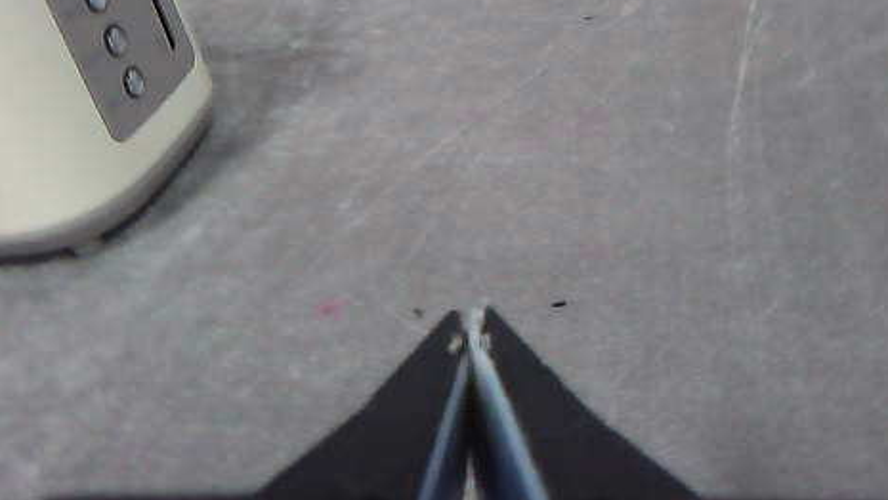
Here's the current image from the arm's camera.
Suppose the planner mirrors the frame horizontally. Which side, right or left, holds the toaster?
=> right
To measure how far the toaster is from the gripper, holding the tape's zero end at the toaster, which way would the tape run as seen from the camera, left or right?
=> right
